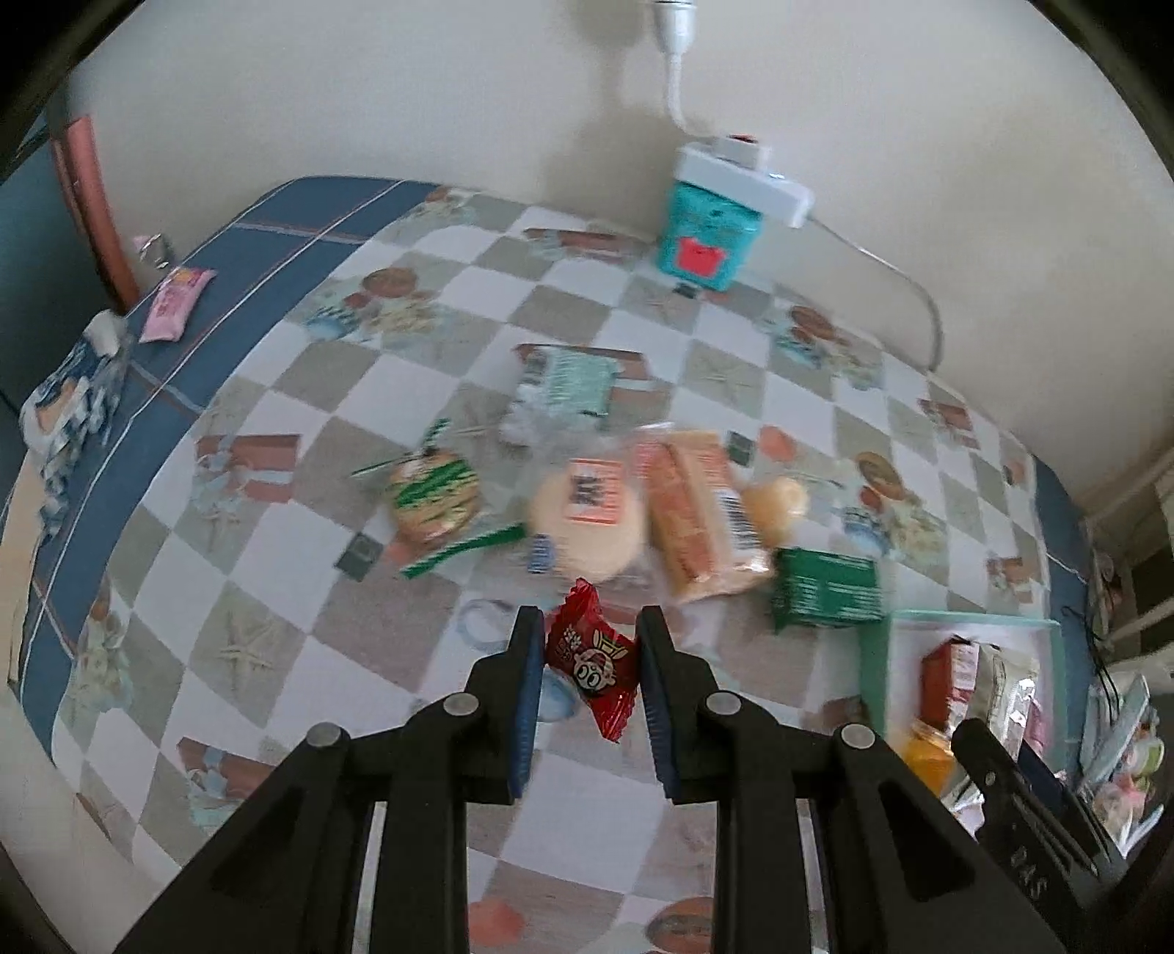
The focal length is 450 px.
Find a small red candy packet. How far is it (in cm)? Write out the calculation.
Pixel: (591, 665)
Endpoints: (572, 680), (629, 638)
Span in the image = sqrt((629 - 572)**2 + (680 - 638)**2) = 71 px
Physical span ~ 1.8 cm
Depth = focal length * physical span / span in the image = 450 * 1.8 / 71 = 11.4 cm
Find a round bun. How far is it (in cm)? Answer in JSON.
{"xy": [588, 522], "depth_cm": 20.2}
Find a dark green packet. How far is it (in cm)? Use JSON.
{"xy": [826, 599], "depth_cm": 22.2}
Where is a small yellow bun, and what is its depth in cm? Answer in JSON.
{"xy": [778, 503], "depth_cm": 23.7}
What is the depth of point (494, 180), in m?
0.400
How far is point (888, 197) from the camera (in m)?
0.271
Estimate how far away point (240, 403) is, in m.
0.247
